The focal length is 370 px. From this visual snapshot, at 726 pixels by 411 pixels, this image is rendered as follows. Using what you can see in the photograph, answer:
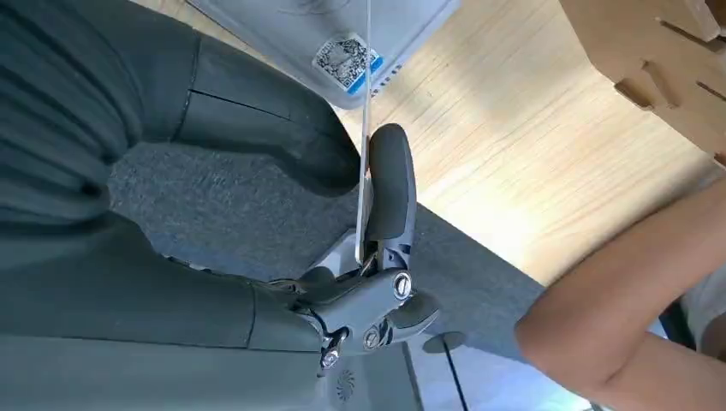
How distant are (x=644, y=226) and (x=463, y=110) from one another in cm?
25.6

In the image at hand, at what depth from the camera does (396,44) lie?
0.539 ft

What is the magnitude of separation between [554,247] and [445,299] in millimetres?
1704

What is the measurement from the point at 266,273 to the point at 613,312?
4.408 ft

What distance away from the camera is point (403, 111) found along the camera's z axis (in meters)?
0.220

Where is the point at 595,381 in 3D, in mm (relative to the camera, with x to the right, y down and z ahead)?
(247, 185, 391)

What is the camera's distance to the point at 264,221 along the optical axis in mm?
1327

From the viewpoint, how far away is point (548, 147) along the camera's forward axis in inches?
10.40

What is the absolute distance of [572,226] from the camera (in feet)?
1.105

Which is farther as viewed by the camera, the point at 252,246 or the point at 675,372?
the point at 252,246

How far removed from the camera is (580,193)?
1.001 ft

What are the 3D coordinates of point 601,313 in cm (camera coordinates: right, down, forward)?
(23.7, 10.5, 36.5)

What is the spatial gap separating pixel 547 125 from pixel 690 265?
0.225 meters

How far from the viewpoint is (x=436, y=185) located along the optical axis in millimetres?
268

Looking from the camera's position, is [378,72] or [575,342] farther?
[575,342]

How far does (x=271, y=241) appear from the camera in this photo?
1400 millimetres

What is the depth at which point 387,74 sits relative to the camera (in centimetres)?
17.6

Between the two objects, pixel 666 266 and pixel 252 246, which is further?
pixel 252 246

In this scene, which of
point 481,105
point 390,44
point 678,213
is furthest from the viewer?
point 678,213

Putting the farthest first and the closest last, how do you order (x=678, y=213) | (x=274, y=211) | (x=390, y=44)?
(x=274, y=211), (x=678, y=213), (x=390, y=44)

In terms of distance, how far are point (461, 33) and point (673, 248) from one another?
30.4 cm

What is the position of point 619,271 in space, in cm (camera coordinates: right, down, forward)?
(25.0, 6.3, 35.9)

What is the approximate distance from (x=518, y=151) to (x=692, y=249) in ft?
0.715
